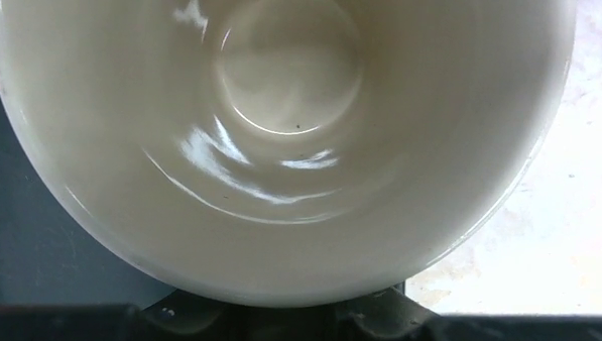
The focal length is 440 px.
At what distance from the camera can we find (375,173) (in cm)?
10.2

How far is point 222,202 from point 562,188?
0.18 m

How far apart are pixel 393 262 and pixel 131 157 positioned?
5.6 centimetres

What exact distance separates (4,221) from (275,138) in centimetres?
17.6

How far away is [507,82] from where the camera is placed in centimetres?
7.7

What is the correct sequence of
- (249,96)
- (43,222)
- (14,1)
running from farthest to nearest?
(43,222) → (249,96) → (14,1)

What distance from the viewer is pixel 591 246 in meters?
0.22

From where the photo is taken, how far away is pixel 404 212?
0.08 metres

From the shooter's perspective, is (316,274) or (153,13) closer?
(316,274)

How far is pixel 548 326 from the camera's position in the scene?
34mm

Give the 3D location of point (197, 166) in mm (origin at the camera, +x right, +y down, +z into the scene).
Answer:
(-26, -1, 108)

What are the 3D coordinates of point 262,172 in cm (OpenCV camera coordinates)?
(-1.1, 0.0, 12.8)

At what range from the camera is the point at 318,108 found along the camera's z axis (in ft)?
0.45

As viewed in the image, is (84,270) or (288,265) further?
(84,270)

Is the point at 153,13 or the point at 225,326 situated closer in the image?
the point at 225,326

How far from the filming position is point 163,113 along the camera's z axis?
0.11 metres

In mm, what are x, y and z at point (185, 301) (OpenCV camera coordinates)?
(-22, 24, 80)

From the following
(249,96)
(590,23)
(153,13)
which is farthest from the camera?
(590,23)

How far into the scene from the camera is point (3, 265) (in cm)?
22.9

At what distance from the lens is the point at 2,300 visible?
232 mm

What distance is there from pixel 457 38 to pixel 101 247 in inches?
8.02

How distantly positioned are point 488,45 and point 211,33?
0.08m

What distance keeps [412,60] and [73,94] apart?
0.07m
